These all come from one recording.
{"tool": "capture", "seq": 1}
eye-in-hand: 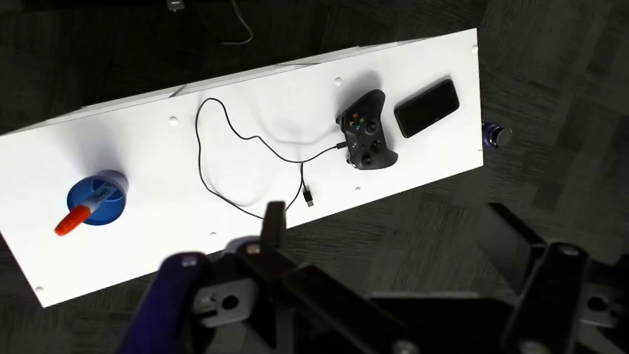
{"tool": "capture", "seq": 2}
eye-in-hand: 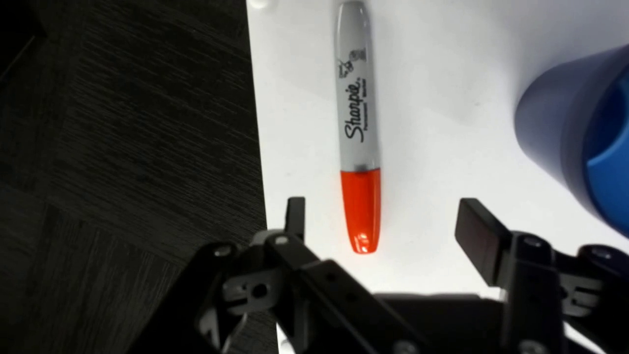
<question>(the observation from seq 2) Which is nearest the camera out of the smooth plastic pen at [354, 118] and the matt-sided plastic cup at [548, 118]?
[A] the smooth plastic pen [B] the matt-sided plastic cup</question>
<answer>B</answer>
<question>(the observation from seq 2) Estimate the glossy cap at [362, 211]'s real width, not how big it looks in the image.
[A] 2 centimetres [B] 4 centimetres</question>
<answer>A</answer>
